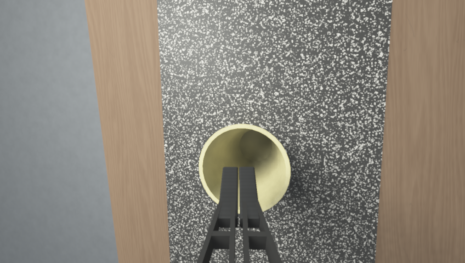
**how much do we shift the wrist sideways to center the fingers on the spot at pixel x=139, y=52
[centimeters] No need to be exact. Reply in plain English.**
The arm's lateral step to align the jaws with the spot at pixel x=139, y=52 is 15cm to the left.

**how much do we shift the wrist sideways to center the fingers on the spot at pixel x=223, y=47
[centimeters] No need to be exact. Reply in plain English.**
The arm's lateral step to align the jaws with the spot at pixel x=223, y=47 is 2cm to the left.

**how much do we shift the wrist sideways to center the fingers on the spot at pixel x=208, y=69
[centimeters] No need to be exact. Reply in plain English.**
The arm's lateral step to align the jaws with the spot at pixel x=208, y=69 is 4cm to the left.

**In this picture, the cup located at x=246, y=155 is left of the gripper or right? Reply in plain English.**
To center on the cup located at x=246, y=155, the arm must translate right.

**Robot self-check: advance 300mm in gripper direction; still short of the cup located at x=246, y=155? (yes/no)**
no

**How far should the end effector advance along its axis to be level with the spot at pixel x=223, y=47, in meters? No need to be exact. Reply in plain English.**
Depth-wise, along the approach, the spot at pixel x=223, y=47 lies in front of the fingers by 0.19m.

